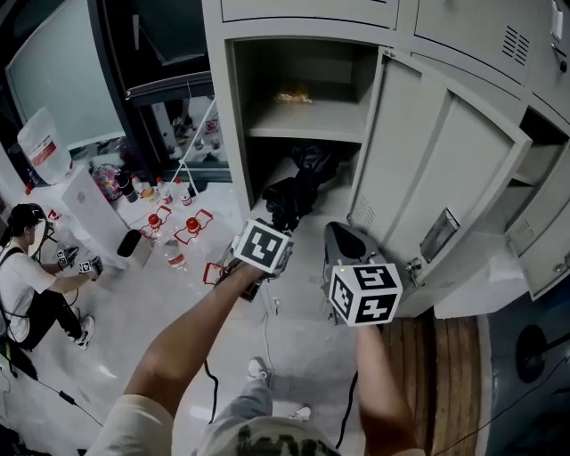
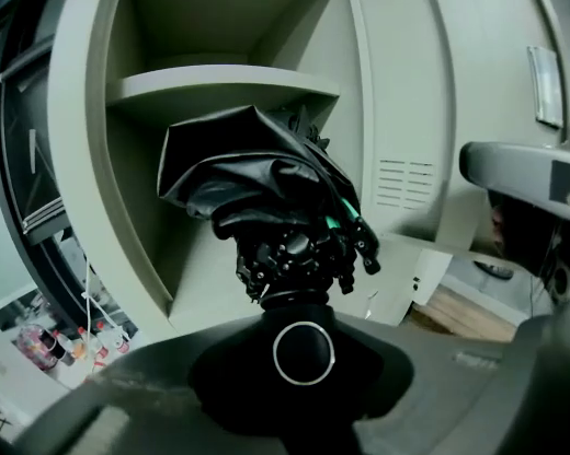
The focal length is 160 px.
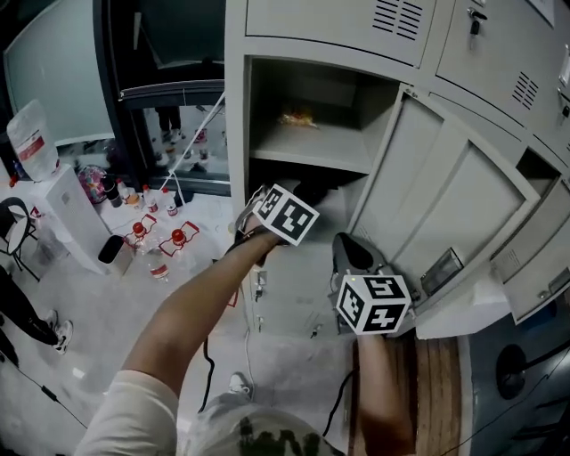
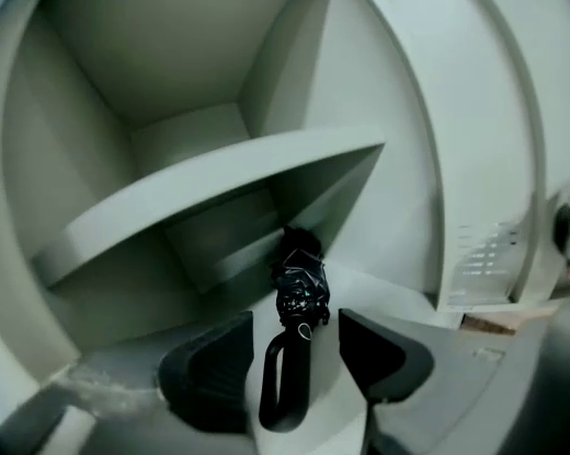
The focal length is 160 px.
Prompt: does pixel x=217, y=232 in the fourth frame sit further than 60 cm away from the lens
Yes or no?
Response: no

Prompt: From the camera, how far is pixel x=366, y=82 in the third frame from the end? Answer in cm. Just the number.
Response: 13.4

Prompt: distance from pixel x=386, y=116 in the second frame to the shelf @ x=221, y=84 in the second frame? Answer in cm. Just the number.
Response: 18.0

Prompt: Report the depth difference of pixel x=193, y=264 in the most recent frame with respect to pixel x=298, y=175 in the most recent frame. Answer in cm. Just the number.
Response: 6.4

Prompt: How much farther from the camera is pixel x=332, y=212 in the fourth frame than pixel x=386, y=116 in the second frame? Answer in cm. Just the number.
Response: 9.6

